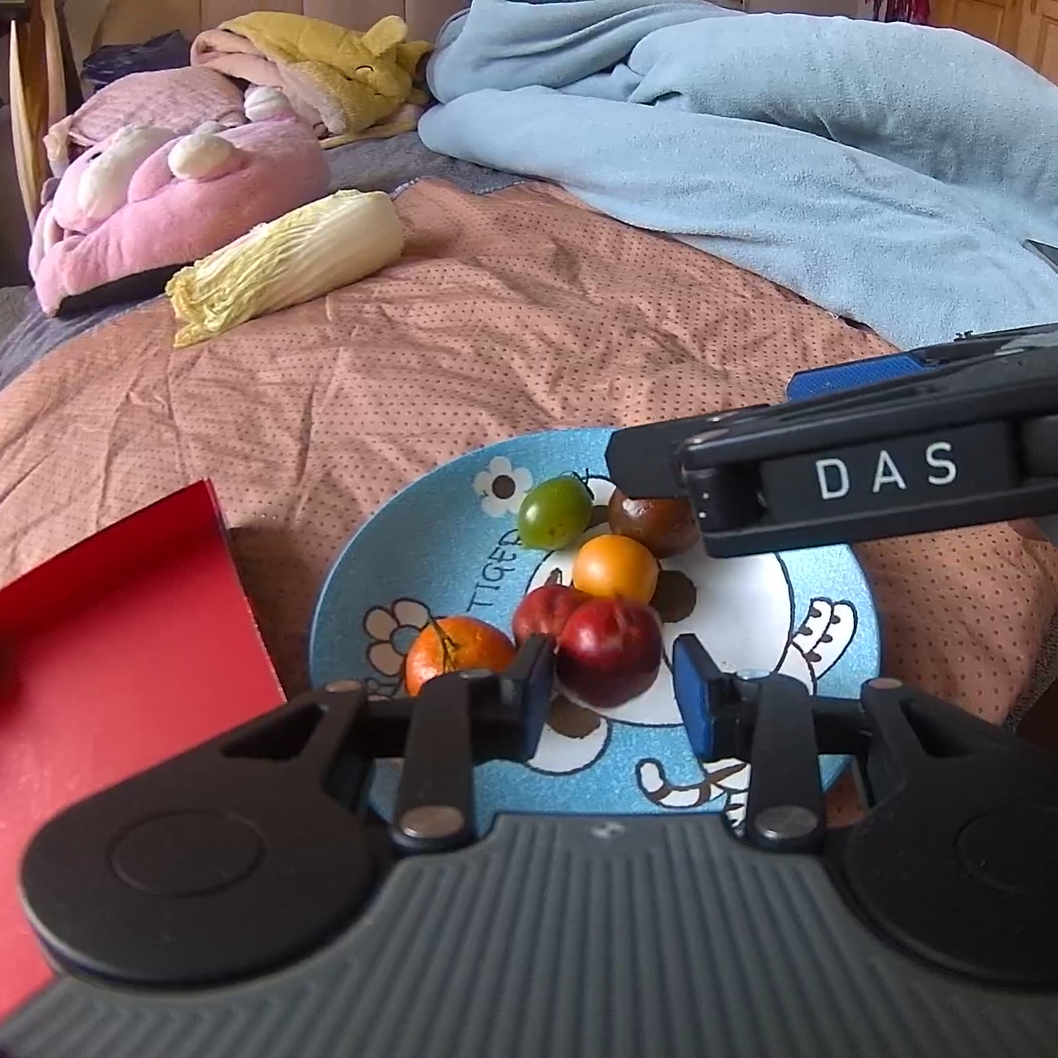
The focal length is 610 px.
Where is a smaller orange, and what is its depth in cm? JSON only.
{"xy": [449, 644], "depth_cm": 18.6}
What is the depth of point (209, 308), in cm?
38.7
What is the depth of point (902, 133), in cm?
43.2
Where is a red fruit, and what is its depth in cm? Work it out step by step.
Position in the image: (544, 611)
Opposite edges: (519, 645), (566, 585)
Apparent size = sqrt((566 - 519)^2 + (645 - 585)^2) = 76 px
Real size: about 2.6 cm
Depth = focal length * real size / apparent size = 610 * 2.6 / 76 = 20.9 cm
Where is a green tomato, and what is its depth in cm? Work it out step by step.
Position in the image: (553, 516)
Opposite edges: (516, 523), (592, 504)
Apparent size = sqrt((592 - 516)^2 + (523 - 504)^2) = 78 px
Real size: about 3.3 cm
Depth = focal length * real size / apparent size = 610 * 3.3 / 78 = 25.8 cm
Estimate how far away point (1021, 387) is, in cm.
7.2
